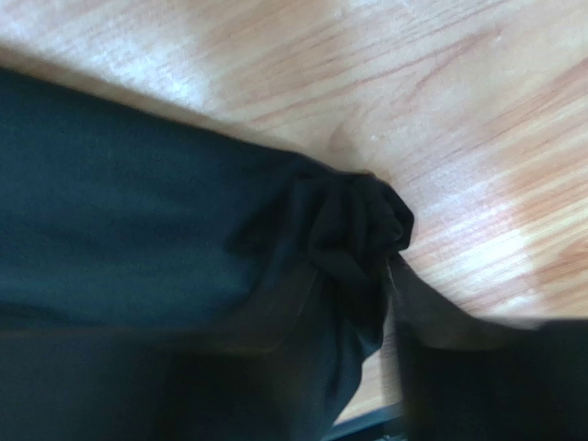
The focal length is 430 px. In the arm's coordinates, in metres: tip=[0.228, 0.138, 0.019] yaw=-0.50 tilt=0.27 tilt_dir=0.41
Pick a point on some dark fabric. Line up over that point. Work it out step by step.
Dark fabric: at (142, 232)
Where the gripper would land: (350, 251)
Offset right in the picture ≈ -0.065 m
Offset up in the picture ≈ 0.016 m
Picture right, in the arm's axes = (cos(yaw), sin(yaw)) = (cos(-0.50), sin(-0.50)) = (0.878, -0.479)
Picture up, in the arm's axes = (-sin(yaw), cos(yaw)) = (0.479, 0.878)
Move = offset right × picture right + offset up × picture up = -0.065 × (0.878, -0.479) + 0.016 × (0.479, 0.878) = (-0.049, 0.045) m
New position = tip + move = (0.228, 0.138) + (-0.049, 0.045) = (0.179, 0.183) m
Distance to move = √((-0.049)² + 0.045²) = 0.067 m
Lined up before the move (within 0.02 m)? 0.067 ≥ 0.02, so no
